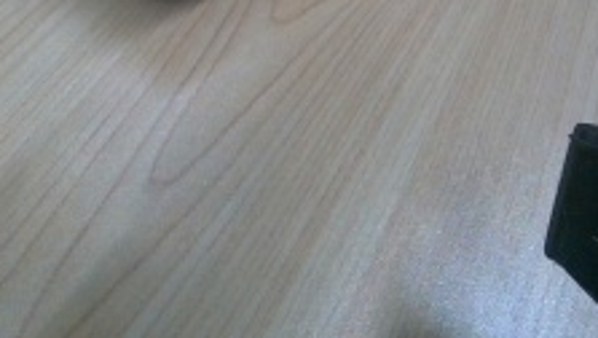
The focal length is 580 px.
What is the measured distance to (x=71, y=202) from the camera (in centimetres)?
12.0

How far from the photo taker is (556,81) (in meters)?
0.16

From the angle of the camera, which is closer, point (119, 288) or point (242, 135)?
point (119, 288)

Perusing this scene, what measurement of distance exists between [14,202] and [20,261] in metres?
0.01

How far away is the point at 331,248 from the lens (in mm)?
124

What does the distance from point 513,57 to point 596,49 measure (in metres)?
0.02

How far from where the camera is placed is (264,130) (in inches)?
5.41

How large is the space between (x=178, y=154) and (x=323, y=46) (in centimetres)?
5.0

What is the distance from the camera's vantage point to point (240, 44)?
15.1 centimetres

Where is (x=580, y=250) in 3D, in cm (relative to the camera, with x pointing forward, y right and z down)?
(8.9, 3.8, 1.1)

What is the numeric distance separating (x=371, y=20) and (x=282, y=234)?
0.07 meters

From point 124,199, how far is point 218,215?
21 mm

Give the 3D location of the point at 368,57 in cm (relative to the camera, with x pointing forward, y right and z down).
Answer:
(15.5, 1.8, -2.9)

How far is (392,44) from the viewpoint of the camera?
15.8 cm

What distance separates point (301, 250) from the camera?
123 millimetres

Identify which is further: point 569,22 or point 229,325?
point 569,22

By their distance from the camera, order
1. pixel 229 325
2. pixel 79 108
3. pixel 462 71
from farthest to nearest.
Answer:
pixel 462 71 → pixel 79 108 → pixel 229 325

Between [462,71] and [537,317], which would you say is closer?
[537,317]

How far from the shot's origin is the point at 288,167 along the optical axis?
0.13 metres

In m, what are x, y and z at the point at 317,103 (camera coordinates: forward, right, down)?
(0.144, 0.004, -0.016)

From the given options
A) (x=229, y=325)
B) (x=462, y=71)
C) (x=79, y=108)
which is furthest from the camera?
(x=462, y=71)

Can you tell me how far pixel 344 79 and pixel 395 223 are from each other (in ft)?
0.13

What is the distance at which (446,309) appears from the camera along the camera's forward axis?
0.12 meters
